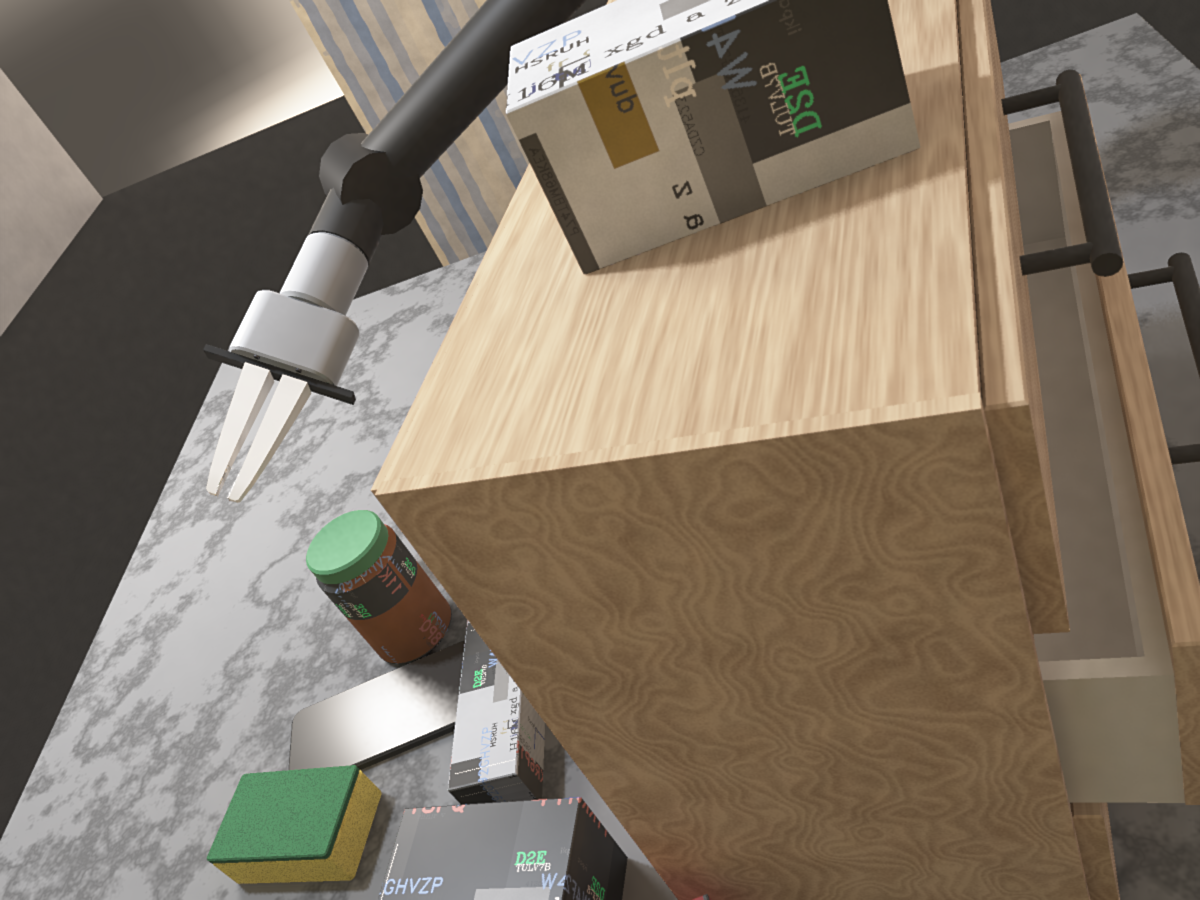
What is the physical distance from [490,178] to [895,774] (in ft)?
7.43

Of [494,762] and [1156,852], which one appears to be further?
[494,762]

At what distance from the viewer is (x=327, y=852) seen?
2.219 ft

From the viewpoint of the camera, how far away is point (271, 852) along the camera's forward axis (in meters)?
0.69

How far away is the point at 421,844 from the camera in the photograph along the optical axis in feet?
1.99

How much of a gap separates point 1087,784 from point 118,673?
2.741ft

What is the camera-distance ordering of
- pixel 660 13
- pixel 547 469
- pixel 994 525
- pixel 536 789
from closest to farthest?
pixel 994 525
pixel 547 469
pixel 660 13
pixel 536 789

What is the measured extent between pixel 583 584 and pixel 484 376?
8.6 cm

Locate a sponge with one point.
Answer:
(296, 826)

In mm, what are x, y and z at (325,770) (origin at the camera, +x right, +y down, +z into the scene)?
(-189, 220, 726)

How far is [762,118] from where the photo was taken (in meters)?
0.38

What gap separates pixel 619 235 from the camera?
16.06 inches

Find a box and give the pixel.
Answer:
(702,112)

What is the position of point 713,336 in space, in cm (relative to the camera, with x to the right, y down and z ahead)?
(3.8, -3.8, 35.6)

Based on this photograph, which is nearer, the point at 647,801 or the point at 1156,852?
the point at 647,801

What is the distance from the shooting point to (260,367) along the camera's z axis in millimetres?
816

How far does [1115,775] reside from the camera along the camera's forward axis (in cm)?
41.3

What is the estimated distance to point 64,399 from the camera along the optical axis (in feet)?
12.26

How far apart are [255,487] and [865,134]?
2.838 feet
